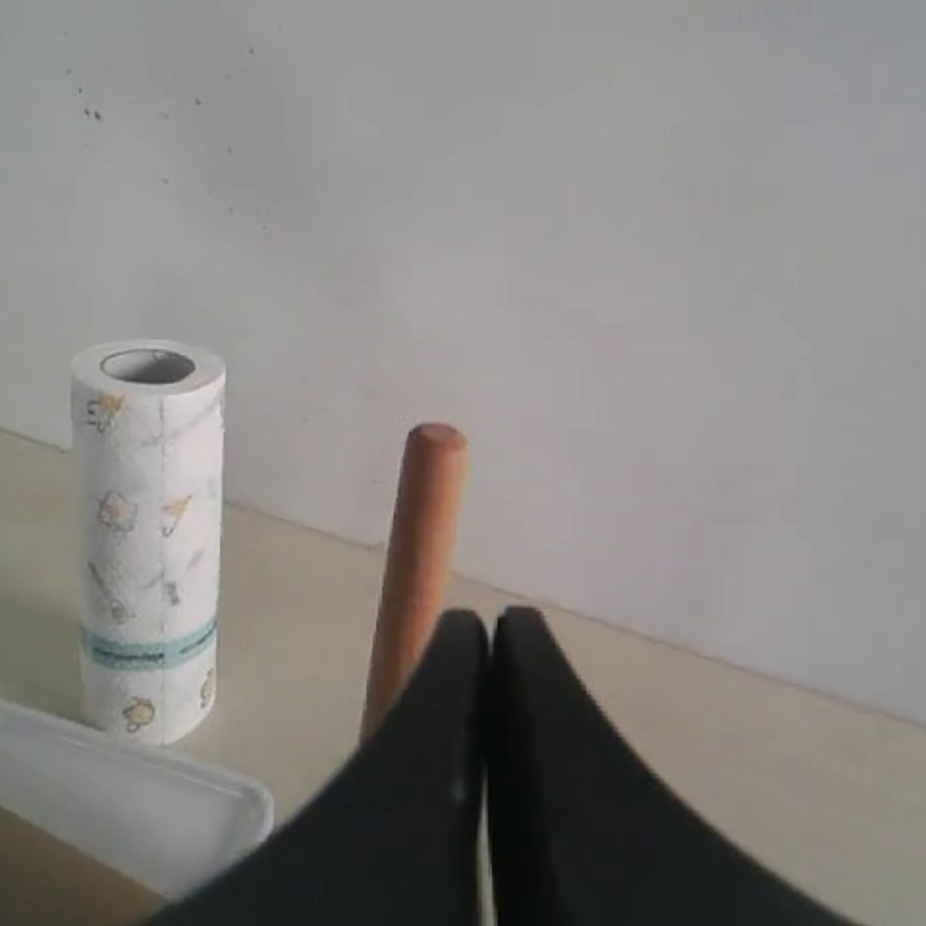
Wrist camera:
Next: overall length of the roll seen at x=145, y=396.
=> It's about 25.6 cm long.
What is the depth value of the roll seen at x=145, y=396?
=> Depth: 51.1 cm.
